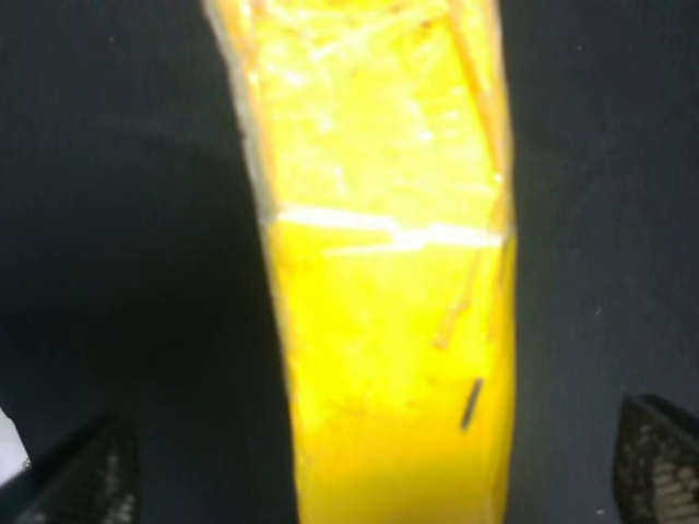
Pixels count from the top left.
The camera is separated from the surface at 82,235 by 12.8 inches.
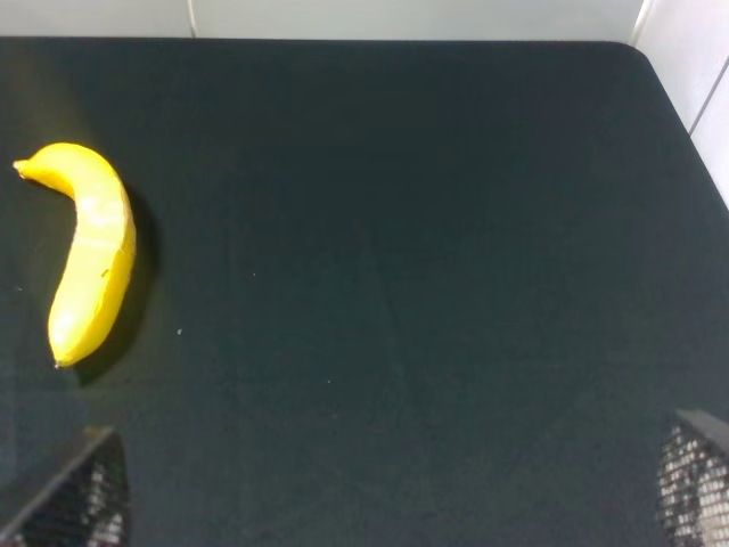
The camera is separated from the surface at 172,285 by 18.0 inches.
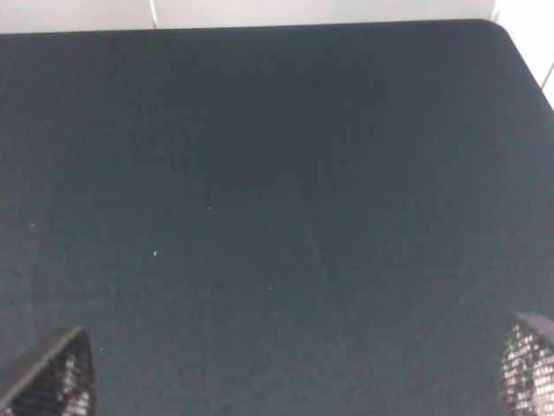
The camera is separated from the surface at 359,27 by 26.0 inches.
